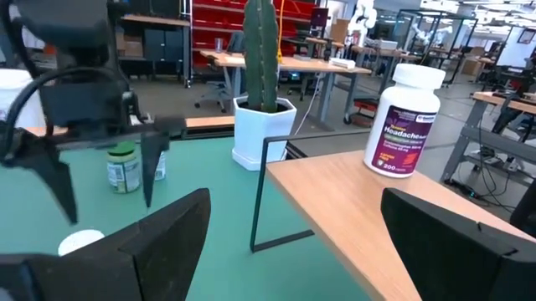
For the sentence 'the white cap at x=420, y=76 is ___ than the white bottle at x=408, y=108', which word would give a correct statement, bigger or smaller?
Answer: smaller
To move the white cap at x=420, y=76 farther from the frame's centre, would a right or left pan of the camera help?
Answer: left
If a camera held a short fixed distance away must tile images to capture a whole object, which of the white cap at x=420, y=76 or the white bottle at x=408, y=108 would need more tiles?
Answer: the white bottle
